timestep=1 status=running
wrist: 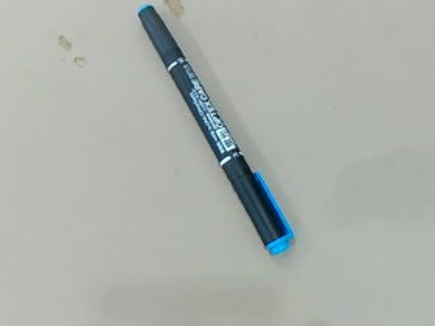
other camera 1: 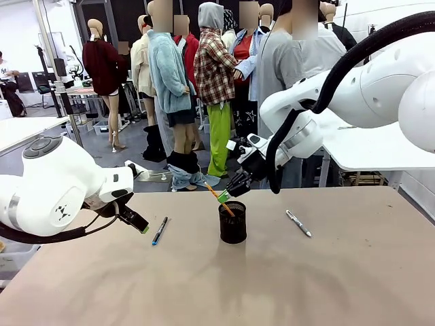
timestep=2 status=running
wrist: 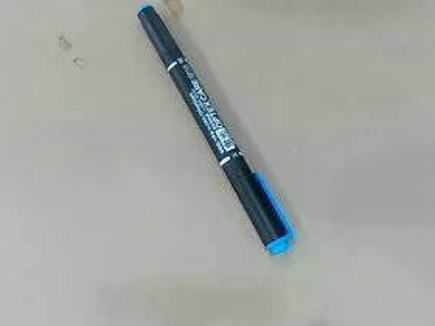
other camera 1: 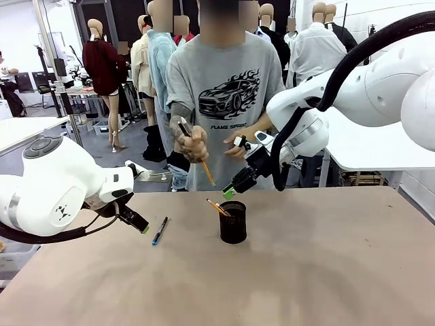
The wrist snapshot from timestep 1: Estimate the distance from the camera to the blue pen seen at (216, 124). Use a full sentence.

The distance between the lens and the blue pen seen at (216, 124) is 0.247 metres.

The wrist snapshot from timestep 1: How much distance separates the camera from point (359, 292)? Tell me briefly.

The z-distance from the camera to point (359, 292) is 0.235 metres.

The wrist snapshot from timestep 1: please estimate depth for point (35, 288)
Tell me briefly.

The distance from the camera to point (35, 288) is 0.254 metres.

